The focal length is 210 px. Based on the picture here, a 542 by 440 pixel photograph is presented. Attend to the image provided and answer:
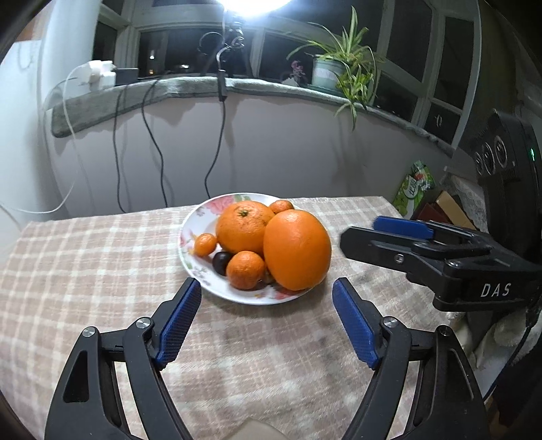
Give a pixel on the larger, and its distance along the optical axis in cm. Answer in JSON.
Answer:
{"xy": [297, 250], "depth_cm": 17.1}

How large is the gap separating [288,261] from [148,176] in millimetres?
416

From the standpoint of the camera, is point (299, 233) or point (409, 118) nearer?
point (299, 233)

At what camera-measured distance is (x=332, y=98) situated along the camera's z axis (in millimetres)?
428

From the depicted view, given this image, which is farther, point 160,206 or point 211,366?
point 160,206

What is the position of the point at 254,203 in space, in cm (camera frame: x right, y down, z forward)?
(-1.4, -2.5, 23.7)

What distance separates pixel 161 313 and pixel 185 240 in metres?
0.15

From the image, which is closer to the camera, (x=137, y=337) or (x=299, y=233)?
(x=137, y=337)

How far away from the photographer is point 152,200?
469 millimetres

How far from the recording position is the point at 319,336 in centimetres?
18.6

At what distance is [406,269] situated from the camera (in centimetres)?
8.5

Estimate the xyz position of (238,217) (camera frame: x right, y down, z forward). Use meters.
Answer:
(-0.030, -0.008, 0.219)

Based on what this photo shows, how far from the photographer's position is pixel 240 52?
1.203 ft

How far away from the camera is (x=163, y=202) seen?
0.48 meters

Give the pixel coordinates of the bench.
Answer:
(85, 270)

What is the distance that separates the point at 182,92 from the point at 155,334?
415mm

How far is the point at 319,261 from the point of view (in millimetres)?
176

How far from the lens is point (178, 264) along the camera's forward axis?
0.23 m

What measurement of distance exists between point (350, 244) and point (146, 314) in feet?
0.65
